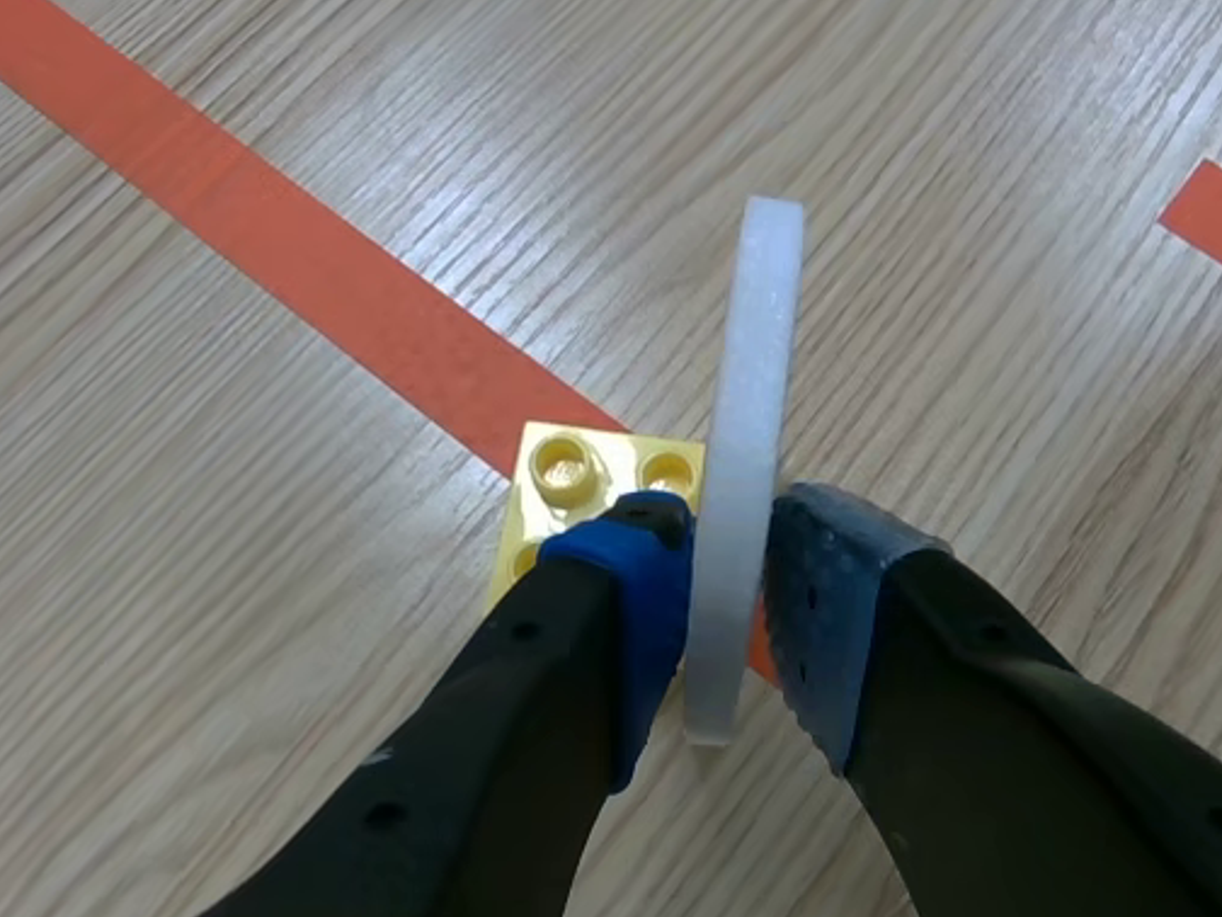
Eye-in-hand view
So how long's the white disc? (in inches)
around 2.9 inches

